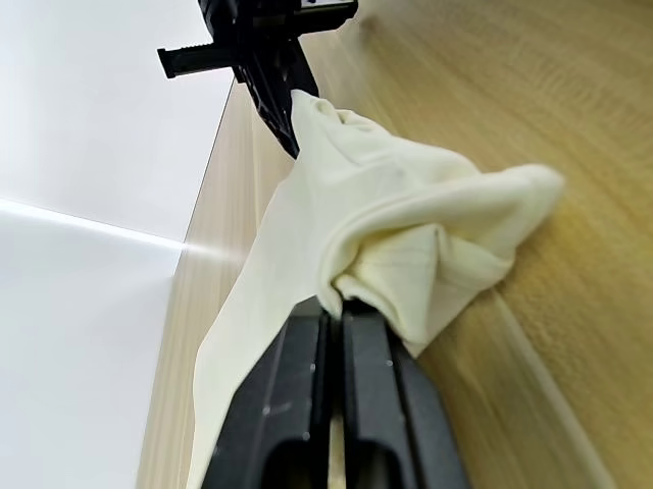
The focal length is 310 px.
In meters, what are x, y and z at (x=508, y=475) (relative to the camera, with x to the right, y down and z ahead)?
(0.051, 0.061, 0.089)

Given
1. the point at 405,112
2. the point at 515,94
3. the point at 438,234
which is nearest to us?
the point at 438,234

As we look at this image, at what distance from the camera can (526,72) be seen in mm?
110

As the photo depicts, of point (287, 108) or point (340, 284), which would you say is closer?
point (340, 284)

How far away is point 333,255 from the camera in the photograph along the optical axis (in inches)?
3.00

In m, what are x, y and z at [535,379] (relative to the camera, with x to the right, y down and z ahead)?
(0.058, 0.033, 0.088)

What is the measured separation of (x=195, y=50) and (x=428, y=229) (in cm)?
21.3

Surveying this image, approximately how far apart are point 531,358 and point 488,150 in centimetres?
7.5

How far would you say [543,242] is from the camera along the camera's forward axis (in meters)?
0.085

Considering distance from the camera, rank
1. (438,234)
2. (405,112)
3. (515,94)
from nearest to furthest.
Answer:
(438,234)
(515,94)
(405,112)

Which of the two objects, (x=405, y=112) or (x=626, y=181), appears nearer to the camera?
(x=626, y=181)

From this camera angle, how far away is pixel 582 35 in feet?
0.319

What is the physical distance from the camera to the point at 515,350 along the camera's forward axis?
92 millimetres

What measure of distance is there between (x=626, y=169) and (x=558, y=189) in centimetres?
1.7

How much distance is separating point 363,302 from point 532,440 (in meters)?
0.063

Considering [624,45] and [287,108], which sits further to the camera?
[287,108]

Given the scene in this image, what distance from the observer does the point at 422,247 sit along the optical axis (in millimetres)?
75

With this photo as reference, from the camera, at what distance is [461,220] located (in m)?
0.078

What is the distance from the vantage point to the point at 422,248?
0.075 metres

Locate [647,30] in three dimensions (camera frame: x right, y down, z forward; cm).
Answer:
(8.9, -6.6, 8.2)

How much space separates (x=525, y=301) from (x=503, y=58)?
3.77 inches

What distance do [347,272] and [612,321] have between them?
0.223 feet

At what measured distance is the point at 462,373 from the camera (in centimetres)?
10.3
